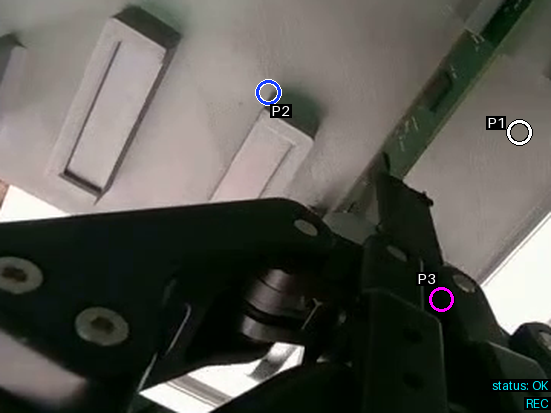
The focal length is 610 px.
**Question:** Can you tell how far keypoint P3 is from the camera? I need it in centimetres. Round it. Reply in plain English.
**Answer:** The distance between the lens and keypoint P3 is 12cm.

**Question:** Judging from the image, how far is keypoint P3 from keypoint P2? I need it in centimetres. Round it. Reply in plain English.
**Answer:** The 3D distance between keypoint P3 and keypoint P2 comes to 9cm.

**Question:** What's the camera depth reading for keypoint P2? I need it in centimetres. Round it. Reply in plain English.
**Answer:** Keypoint P2 lies at roughly 19cm from the camera.

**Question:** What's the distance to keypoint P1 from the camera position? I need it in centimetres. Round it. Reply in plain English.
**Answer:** The depth at keypoint P1 is 18cm.

